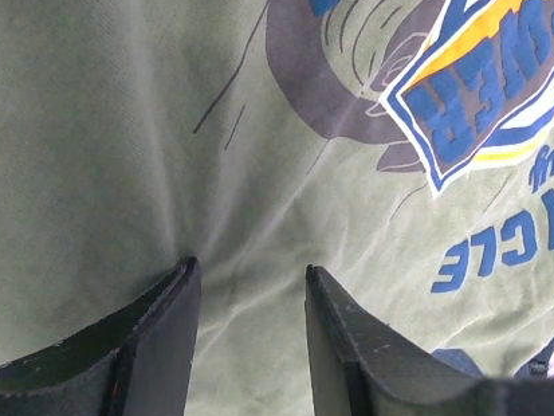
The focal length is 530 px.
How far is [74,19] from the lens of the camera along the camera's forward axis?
0.098 meters

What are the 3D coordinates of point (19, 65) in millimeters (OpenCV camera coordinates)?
(-49, -27, 99)

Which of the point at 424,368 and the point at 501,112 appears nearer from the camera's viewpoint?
the point at 424,368

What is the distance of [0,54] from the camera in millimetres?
96

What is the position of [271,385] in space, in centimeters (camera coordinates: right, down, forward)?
(-0.2, 6.8, 19.9)

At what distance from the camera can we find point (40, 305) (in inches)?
4.94

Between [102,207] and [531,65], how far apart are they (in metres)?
0.150

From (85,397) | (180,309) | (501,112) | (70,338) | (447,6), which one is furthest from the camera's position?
(501,112)

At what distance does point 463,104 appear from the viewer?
17.3 centimetres

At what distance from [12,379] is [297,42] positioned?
0.095 metres

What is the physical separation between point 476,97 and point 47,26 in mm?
134

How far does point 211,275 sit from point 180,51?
0.217ft

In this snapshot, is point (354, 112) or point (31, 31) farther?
point (354, 112)

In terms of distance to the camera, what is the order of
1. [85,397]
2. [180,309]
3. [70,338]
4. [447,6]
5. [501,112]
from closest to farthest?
[85,397] < [70,338] < [180,309] < [447,6] < [501,112]

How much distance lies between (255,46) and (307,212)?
57mm

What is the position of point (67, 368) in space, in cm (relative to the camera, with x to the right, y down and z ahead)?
(-3.0, 2.3, 7.4)

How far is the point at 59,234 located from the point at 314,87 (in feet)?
0.238

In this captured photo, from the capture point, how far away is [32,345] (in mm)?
129

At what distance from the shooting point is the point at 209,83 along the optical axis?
12.3cm

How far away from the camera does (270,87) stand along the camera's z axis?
132 millimetres

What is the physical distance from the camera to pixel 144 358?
0.288ft

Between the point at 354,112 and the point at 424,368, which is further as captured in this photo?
the point at 354,112

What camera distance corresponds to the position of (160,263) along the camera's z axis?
0.138 m
